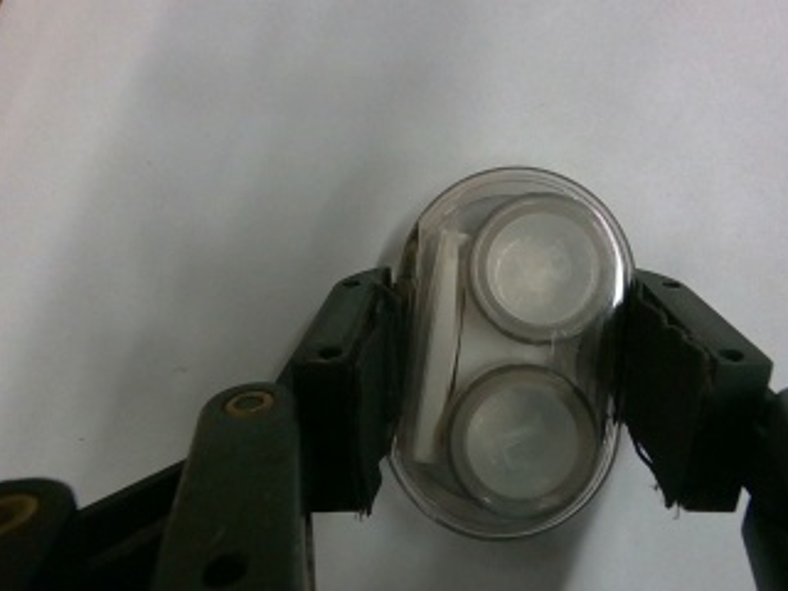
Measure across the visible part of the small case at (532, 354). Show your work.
Physical size ≈ 3.3 cm
Edge pixels: (410, 348), (614, 359)
Size in pixels = √((614 - 410)² + (359 - 348)²) = 204 px
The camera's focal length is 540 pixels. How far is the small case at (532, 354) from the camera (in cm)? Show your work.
Depth = focal length · physical size / size in pixels = 540 · 3.3 / 204 = 8.7 cm
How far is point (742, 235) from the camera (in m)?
0.109
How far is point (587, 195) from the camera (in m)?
0.109
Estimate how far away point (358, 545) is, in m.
0.106
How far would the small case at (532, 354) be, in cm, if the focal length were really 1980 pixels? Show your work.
Depth = focal length · physical size / size in pixels = 1980 · 3.3 / 204 = 32.0 cm
